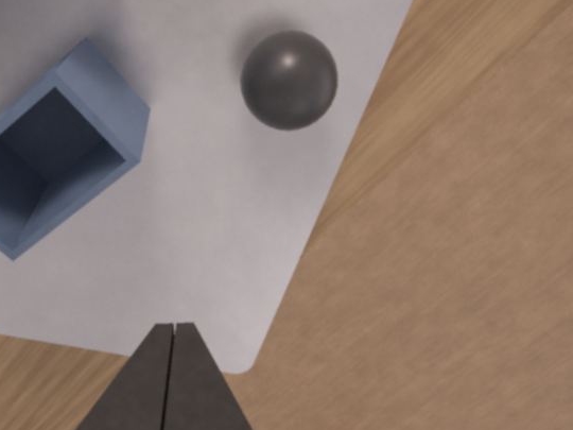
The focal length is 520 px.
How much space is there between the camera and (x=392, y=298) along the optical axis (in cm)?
136.2

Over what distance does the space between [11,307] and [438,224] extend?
41.79 inches

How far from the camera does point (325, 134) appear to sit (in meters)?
0.35

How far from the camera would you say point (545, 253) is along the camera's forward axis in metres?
1.37

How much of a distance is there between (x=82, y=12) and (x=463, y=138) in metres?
1.01

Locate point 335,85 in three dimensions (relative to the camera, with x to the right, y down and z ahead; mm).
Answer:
(27, -72, 295)

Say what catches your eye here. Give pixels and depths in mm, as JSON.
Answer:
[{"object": "ball", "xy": [289, 80], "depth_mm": 276}, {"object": "bin", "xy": [46, 153], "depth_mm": 323}]

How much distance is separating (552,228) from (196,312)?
1170mm

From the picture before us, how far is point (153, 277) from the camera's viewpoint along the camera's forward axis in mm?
387

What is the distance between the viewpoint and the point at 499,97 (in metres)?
1.14

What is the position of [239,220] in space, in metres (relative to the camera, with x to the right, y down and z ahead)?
(-0.035, 0.004, 0.375)

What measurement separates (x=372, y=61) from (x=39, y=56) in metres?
0.21

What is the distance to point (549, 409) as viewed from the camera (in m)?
1.68

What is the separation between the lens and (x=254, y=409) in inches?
58.28

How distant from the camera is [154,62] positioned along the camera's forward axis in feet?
1.02
